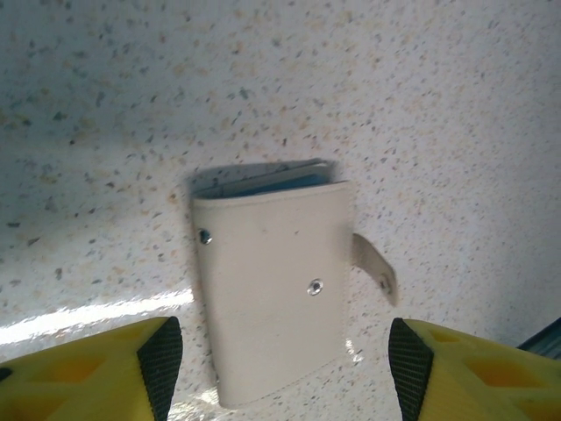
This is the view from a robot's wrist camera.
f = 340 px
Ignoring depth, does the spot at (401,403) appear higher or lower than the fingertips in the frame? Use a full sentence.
The spot at (401,403) is lower in the frame.
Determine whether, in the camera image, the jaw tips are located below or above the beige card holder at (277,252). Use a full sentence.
The jaw tips appear below the beige card holder at (277,252) in the camera image.
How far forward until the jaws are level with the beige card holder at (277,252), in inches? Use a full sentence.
Counting only the direction the gripper points, the beige card holder at (277,252) is ahead of the jaw tips by 2.5 in.
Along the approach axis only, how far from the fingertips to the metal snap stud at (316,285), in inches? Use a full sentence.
Along where the gripper points, the separation between its tips and the metal snap stud at (316,285) is 2.9 in.
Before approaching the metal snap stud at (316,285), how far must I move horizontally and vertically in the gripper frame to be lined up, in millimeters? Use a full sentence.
The sideways and vertical offset from the gripper's axis to the metal snap stud at (316,285) is 16 mm to the right and 43 mm down.
